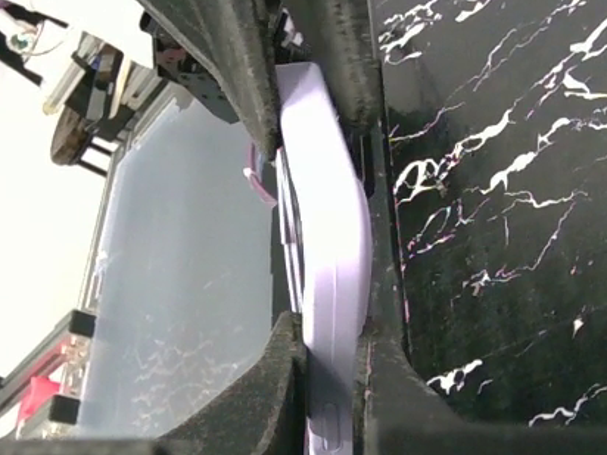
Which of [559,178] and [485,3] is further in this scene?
[485,3]

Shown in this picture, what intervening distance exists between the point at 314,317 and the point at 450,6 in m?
0.370

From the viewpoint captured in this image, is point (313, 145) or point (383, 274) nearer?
point (313, 145)

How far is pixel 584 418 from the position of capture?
24.1 centimetres

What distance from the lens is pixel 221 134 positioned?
688mm

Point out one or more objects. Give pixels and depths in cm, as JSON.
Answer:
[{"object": "case", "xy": [326, 231], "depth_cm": 11.2}]

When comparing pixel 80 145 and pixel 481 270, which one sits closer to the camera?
pixel 481 270

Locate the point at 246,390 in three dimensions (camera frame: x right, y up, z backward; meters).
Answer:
(-0.008, -0.024, -0.096)

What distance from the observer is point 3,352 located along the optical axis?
7.020 feet

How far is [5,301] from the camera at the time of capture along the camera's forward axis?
222.1 cm

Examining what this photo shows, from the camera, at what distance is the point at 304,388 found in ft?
0.314

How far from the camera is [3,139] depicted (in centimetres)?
249.8

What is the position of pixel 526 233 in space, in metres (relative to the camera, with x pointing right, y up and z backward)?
(0.109, -0.003, -0.301)

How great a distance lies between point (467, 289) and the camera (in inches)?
12.53

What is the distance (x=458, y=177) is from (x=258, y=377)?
0.909ft

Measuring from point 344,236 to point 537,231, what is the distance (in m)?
0.213

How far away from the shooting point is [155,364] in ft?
1.993

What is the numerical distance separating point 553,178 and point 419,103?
0.451 ft
